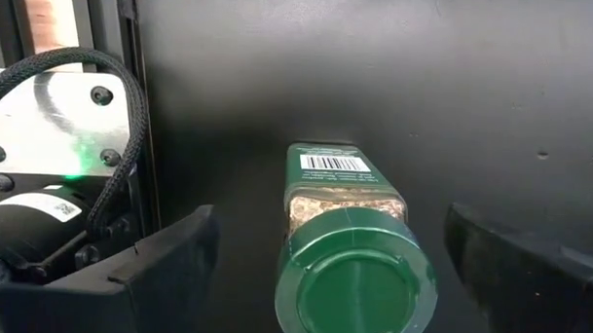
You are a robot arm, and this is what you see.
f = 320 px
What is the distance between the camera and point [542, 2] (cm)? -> 15.6 centimetres or so.
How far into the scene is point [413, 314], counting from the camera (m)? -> About 0.084 metres.
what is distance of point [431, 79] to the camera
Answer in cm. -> 16.6 centimetres or so.
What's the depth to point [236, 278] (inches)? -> Around 7.9 inches.
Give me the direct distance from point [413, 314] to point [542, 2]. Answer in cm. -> That's roughly 17.1 centimetres.
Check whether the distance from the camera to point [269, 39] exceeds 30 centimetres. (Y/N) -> N
